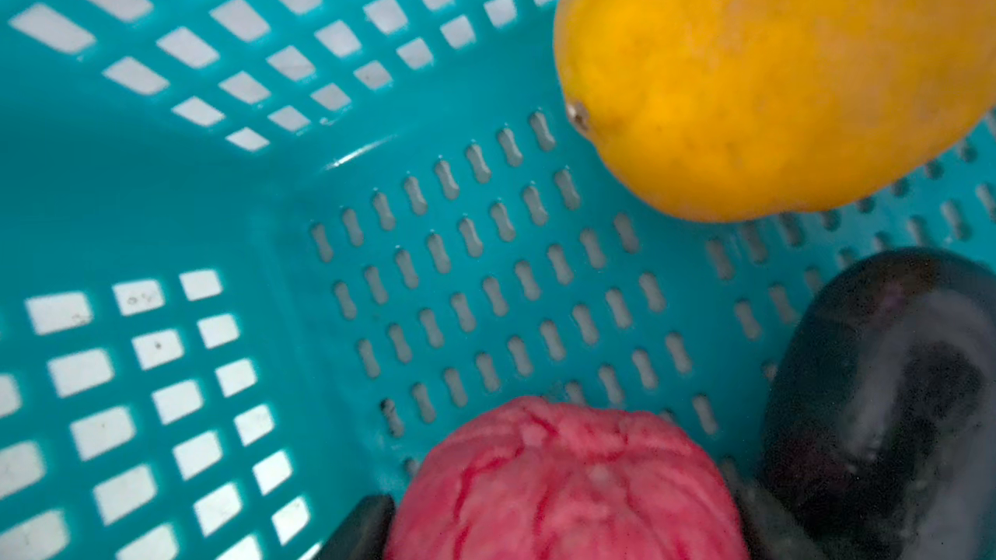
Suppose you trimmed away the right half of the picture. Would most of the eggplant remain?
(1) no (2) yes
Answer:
1
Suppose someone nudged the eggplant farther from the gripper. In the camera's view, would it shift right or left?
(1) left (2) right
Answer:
2
